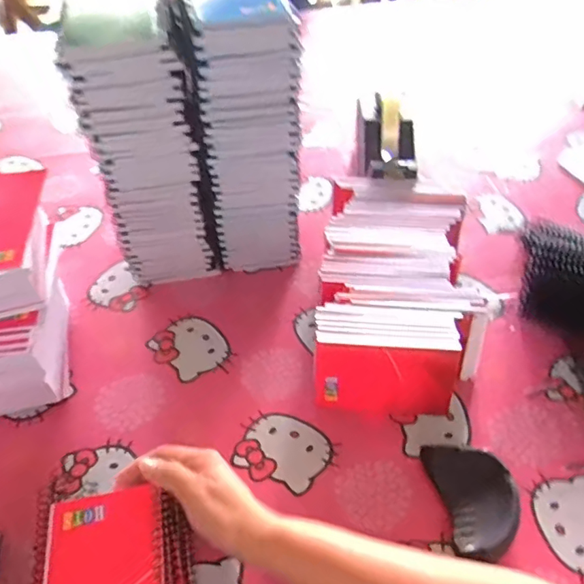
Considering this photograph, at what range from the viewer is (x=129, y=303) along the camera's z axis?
60.1 cm

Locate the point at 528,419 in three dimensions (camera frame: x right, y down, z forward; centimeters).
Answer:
(23.5, 12.7, 49.1)

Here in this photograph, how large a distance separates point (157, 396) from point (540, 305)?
42.1 centimetres

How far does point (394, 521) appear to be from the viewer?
1.419ft

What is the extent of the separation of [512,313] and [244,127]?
0.352 m

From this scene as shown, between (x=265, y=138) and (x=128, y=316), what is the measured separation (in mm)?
253

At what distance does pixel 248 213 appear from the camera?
577 mm

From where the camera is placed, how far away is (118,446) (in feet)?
1.604

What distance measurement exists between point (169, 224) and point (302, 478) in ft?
0.970

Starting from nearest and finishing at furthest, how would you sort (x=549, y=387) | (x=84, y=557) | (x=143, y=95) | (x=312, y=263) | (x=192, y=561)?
(x=84, y=557) → (x=192, y=561) → (x=143, y=95) → (x=549, y=387) → (x=312, y=263)

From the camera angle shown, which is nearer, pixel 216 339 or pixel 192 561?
pixel 192 561

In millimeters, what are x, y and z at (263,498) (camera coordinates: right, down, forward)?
(-25, 184, 448)

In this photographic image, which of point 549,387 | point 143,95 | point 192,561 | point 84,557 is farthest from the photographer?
point 549,387

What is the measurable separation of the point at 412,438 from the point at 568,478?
143mm

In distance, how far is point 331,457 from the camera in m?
0.469

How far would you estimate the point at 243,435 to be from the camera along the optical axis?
1.604 ft

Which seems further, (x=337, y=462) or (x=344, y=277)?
(x=344, y=277)

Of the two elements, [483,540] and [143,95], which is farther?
[143,95]

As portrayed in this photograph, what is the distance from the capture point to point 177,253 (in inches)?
23.14

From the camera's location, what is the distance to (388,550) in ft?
1.193

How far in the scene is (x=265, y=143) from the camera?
0.508 meters

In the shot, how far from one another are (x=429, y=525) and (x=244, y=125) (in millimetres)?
400

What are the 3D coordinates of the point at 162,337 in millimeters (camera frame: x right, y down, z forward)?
(-142, 51, 567)
